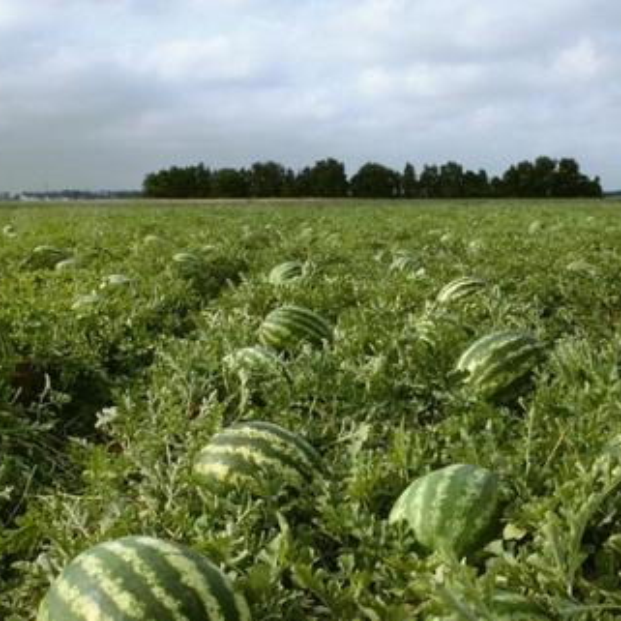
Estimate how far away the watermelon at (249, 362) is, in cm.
446.3
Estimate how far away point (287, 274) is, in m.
8.36
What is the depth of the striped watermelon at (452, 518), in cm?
271.6
